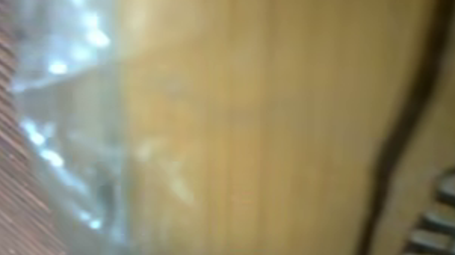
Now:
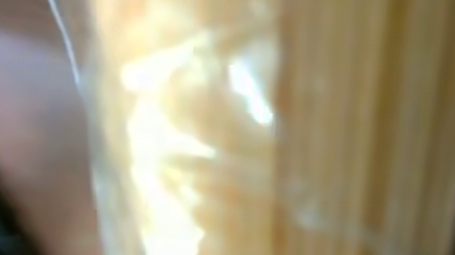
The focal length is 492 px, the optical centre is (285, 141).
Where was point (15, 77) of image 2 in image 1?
out of view
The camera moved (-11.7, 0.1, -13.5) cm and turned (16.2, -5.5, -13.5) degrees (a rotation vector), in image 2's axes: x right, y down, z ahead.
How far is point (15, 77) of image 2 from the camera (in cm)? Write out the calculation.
In image 1: out of view, so can't triangulate
Depth by eye: about 49.2 cm
